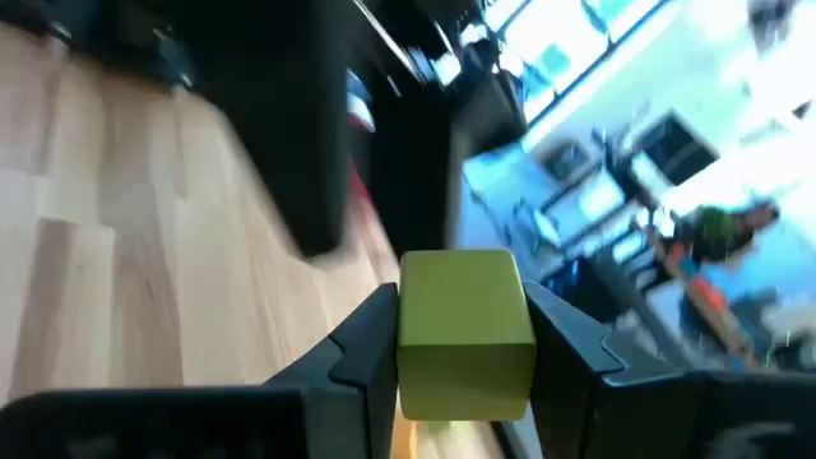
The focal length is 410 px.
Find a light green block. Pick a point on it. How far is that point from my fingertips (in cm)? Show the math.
Where the fingertips would meet: pixel (455, 301), depth ≈ 10.9 cm
Light green block: pixel (464, 330), depth ≈ 8.5 cm
Ahead = object depth − fingertip depth = 8.5 − 10.9 = -2.4 cm
Right of the fingertips ≈ 0.0 cm
Down from the fingertips ≈ 0.2 cm
Total distance = √(ahead² + right² + down²) = √((-2.4)² + 0.0² + 0.2²) = 2.4 cm
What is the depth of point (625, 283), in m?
2.83
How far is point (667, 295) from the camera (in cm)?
309.6
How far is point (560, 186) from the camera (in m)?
4.10
